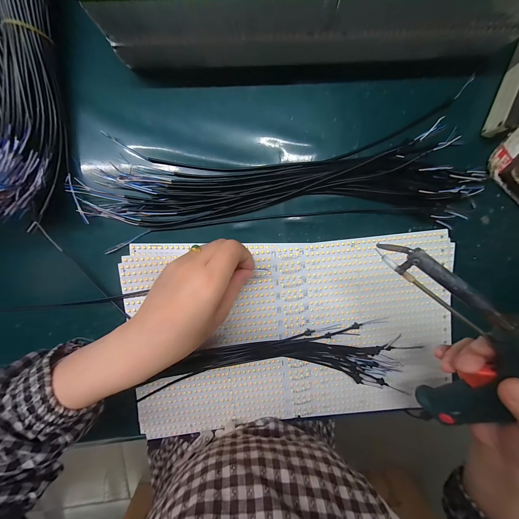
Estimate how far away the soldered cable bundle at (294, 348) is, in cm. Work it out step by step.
Opposite edges: (174, 364), (420, 348)
Physical size: about 31.7 cm
Size in the image = sqrt((420 - 174)^2 + (364 - 348)^2) = 247 px
Focal length: about 230 px
Distance = focal length * physical size / size in the image = 230 * 31.7 / 247 = 29.5 cm
